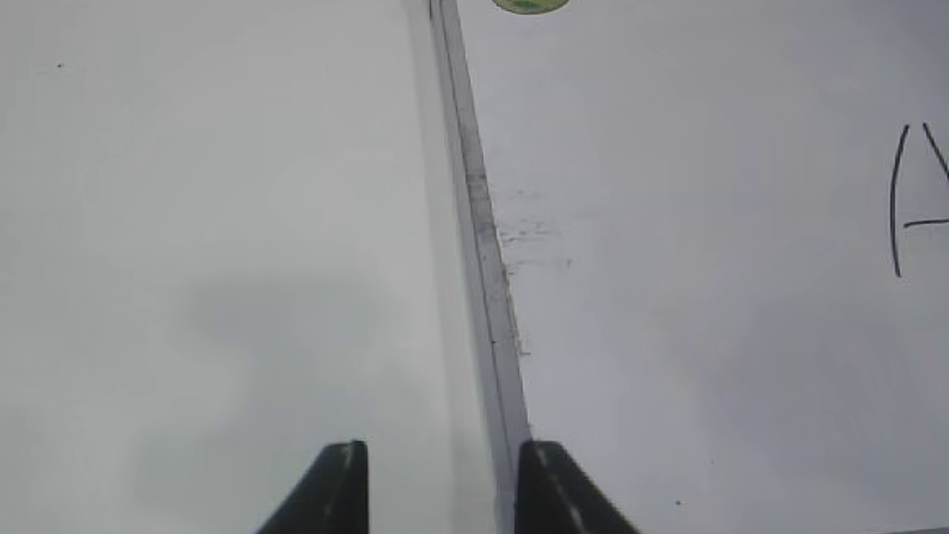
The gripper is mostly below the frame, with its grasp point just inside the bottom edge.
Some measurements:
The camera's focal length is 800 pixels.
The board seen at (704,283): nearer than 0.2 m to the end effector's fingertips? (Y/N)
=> N
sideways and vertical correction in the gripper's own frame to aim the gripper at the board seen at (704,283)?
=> right: 0.128 m, down: 0.059 m
